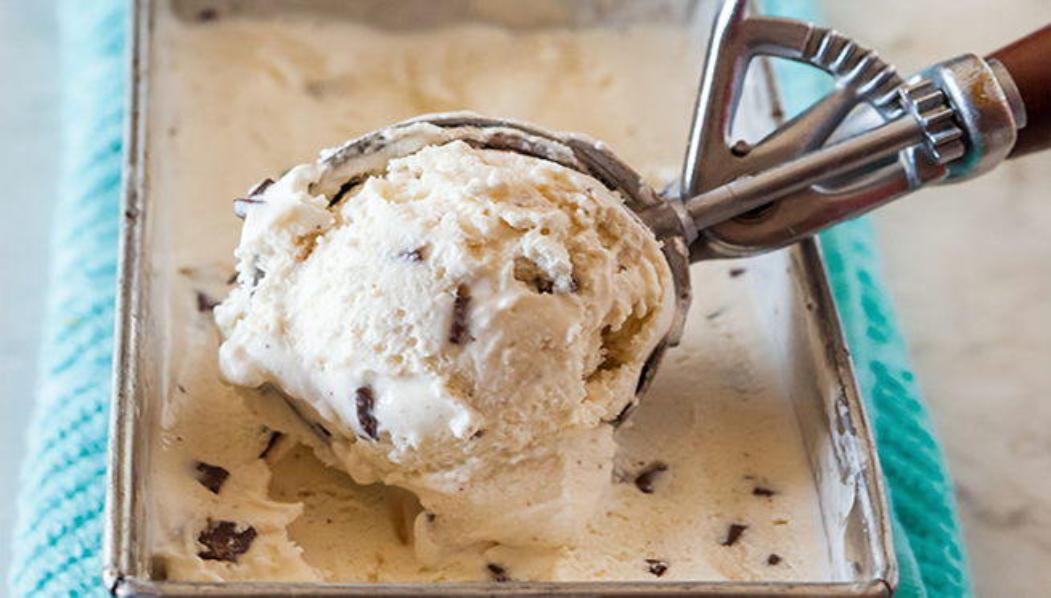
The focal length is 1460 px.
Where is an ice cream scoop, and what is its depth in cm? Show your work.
Position in the image: (450, 325)
Edges: (264, 184), (614, 444)
Span in pixels = sqrt((614 - 264)^2 + (444 - 184)^2) = 436 px
Real span: about 5.6 cm
Distance = focal length * real span / span in pixels = 1460 * 5.6 / 436 = 18.8 cm
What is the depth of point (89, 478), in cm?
21.1
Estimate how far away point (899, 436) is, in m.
0.227
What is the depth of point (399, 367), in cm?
18.2
